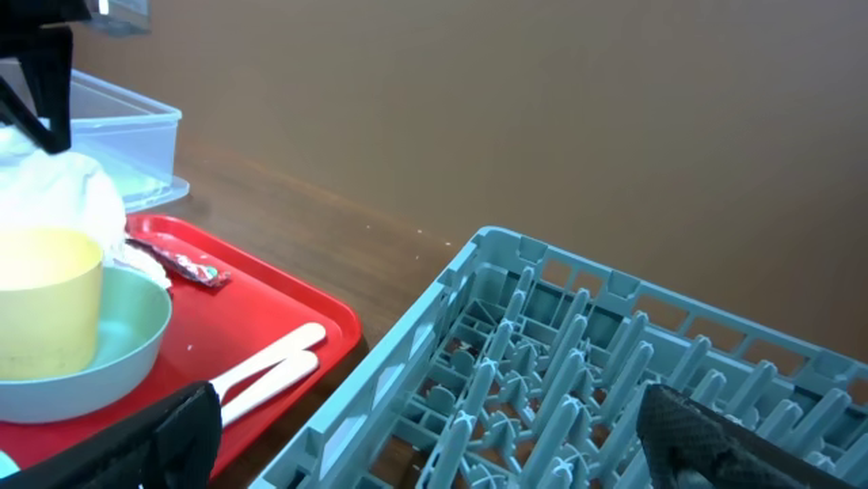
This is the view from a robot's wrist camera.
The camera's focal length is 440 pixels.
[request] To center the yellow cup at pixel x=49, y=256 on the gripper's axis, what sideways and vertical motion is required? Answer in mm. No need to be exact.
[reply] left 245 millimeters / down 52 millimeters
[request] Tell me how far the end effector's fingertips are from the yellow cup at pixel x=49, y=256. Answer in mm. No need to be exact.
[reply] 307 millimeters
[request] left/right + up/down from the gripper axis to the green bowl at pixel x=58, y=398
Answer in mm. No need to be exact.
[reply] left 210 millimeters / down 110 millimeters
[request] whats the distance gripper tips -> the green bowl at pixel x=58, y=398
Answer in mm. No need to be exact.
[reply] 263 millimeters
